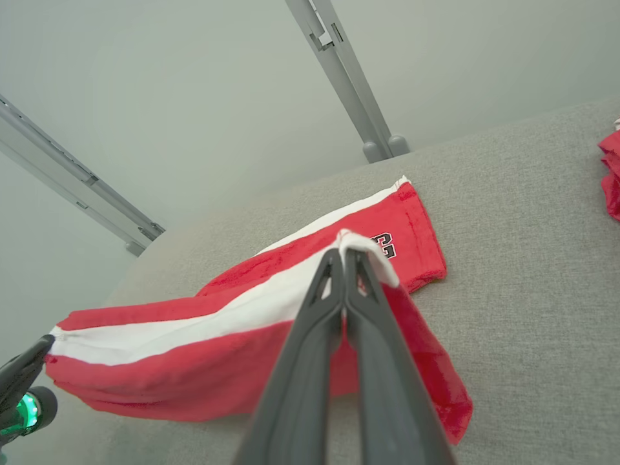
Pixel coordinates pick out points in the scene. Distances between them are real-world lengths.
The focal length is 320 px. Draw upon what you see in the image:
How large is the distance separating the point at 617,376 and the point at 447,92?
0.588 metres

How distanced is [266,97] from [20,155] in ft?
3.014

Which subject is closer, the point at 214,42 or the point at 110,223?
the point at 214,42

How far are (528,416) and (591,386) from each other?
0.128ft

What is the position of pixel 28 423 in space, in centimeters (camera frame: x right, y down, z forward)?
(-24.7, 16.8, 28.4)

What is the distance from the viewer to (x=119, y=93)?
2.939ft

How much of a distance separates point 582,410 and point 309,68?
0.704m

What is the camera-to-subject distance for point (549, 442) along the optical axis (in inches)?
6.43

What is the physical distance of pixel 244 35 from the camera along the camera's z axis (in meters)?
0.672

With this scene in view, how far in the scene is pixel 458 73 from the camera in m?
0.583

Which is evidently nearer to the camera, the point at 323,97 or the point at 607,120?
the point at 607,120

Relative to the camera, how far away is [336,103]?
28.54 inches

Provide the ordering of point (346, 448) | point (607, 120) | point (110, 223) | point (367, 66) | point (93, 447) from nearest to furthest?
point (346, 448)
point (607, 120)
point (93, 447)
point (367, 66)
point (110, 223)

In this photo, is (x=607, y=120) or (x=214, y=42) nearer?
(x=607, y=120)

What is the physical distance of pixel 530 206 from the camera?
261 mm

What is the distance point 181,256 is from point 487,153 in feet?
1.667

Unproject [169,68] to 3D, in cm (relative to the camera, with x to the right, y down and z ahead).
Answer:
(-33.9, -39.7, 78.8)

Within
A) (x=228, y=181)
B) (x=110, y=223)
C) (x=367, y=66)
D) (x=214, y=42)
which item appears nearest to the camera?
(x=367, y=66)

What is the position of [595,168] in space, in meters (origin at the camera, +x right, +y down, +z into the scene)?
(0.245, -0.055, 0.252)

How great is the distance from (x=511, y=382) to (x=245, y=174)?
90.8 centimetres

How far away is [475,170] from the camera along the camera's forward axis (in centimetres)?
33.1

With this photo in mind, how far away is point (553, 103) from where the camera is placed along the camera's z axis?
22.15 inches

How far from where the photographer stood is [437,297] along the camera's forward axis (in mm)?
253
